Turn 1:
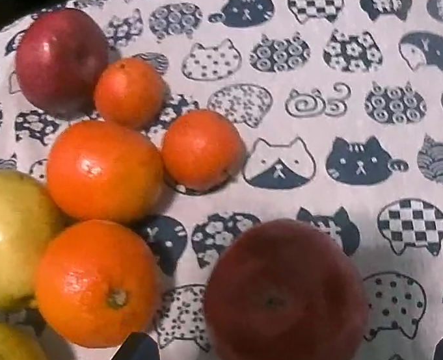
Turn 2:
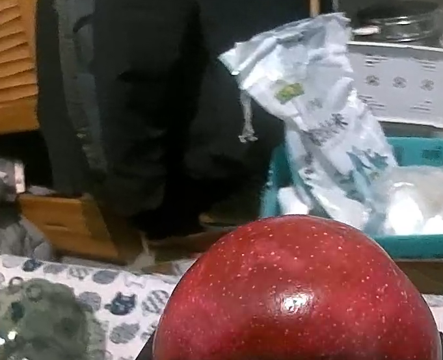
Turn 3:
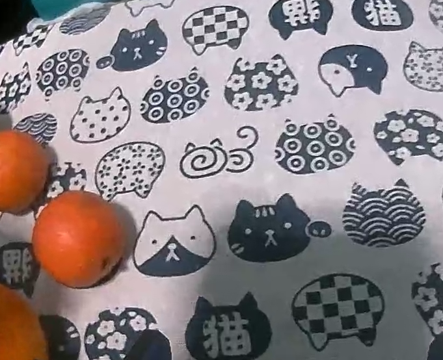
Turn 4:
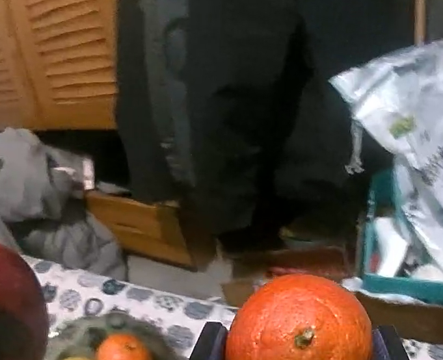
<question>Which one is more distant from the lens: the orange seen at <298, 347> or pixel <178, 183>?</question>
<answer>pixel <178, 183></answer>
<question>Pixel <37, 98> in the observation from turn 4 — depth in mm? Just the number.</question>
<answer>974</answer>
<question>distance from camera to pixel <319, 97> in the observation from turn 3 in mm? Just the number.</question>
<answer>215</answer>
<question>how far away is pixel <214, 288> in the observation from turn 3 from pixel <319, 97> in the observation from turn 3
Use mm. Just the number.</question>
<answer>117</answer>
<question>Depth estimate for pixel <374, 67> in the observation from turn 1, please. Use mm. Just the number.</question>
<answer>255</answer>
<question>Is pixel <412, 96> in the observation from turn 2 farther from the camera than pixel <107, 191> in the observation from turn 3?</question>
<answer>yes</answer>
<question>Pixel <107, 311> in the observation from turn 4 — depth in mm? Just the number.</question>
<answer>523</answer>
